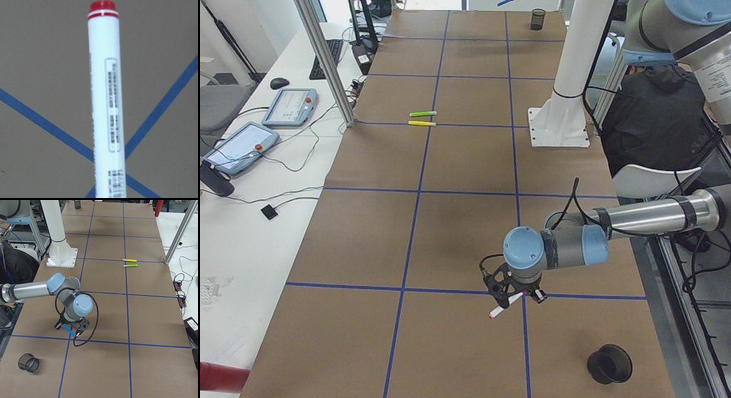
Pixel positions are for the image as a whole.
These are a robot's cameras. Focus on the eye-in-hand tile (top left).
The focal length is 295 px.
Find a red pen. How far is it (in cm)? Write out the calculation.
Pixel: (106, 120)
Opposite edges: (93, 130), (123, 129)
Size in the image = √((123 - 93)² + (130 - 129)²) = 30 px
Actual size ≈ 1.4 cm
Depth = focal length × actual size / size in the image = 295 × 1.4 / 30 = 13.8 cm
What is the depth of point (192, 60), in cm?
28.2
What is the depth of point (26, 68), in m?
0.28
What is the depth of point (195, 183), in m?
0.31
